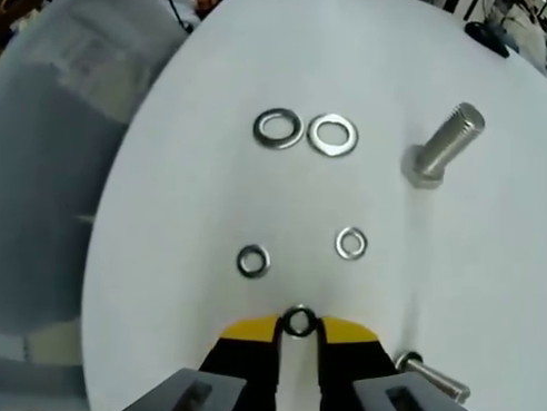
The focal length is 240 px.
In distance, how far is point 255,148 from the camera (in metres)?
0.156

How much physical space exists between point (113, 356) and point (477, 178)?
0.310m

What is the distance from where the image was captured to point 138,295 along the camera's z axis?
129 millimetres

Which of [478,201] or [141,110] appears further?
[141,110]

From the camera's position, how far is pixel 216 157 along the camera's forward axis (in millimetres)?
156

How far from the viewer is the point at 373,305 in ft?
0.381

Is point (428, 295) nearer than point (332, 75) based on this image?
Yes

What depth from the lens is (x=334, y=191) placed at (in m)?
0.141

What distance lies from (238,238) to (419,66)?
24.1 centimetres

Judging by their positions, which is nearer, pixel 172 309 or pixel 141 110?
pixel 172 309

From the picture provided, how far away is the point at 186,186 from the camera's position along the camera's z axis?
5.95 inches

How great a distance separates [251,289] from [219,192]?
0.063 metres

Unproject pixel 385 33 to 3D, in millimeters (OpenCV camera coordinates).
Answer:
(126, -206, 201)

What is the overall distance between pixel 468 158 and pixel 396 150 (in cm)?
7.2

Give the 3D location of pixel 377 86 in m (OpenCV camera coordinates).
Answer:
(0.086, -0.103, 0.169)

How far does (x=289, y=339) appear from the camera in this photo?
0.115m

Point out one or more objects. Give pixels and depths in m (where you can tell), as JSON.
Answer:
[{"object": "small bolt", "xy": [430, 375]}, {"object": "small washer", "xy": [300, 323], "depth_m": 0.117}, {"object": "large upright bolt", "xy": [441, 146], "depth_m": 0.104}]

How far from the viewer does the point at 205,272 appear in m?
0.131
